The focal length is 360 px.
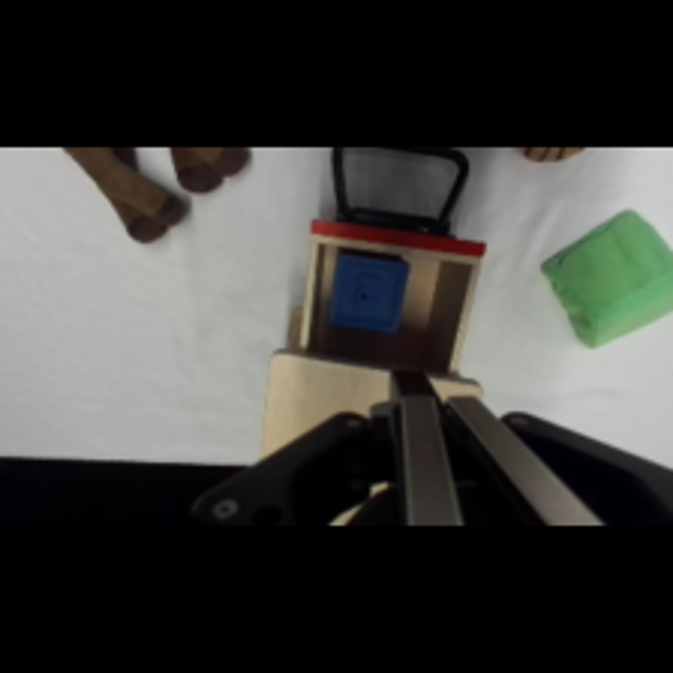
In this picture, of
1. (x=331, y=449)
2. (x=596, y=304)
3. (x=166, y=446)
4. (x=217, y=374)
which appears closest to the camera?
(x=331, y=449)

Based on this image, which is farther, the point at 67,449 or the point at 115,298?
the point at 67,449

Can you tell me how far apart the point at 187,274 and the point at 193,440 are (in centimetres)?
19.6

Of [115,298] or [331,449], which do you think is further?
[115,298]

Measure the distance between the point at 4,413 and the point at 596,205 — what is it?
0.645m

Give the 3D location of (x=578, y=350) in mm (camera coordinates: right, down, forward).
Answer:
(238, 9, 361)

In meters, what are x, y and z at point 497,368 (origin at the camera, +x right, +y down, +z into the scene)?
(0.163, 0.028, 0.372)

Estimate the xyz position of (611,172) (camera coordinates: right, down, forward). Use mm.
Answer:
(224, -139, 298)

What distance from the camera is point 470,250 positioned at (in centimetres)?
24.4

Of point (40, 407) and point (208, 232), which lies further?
point (40, 407)

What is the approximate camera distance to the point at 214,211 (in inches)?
12.73

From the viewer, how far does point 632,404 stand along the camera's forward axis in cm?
38.1

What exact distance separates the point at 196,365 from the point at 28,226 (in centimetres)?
19.5

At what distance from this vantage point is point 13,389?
0.405 metres

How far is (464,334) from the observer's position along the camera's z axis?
0.854 ft

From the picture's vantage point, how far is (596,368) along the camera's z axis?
0.367 meters

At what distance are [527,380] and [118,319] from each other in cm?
42.2

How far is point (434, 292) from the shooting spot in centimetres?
33.7

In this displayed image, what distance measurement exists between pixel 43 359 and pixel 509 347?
1.595ft

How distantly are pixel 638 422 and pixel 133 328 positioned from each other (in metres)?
0.540

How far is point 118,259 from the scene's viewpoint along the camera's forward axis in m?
0.344

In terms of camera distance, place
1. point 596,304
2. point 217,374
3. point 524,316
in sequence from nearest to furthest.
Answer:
point 596,304 < point 524,316 < point 217,374

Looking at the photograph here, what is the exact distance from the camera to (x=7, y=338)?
38.0 cm
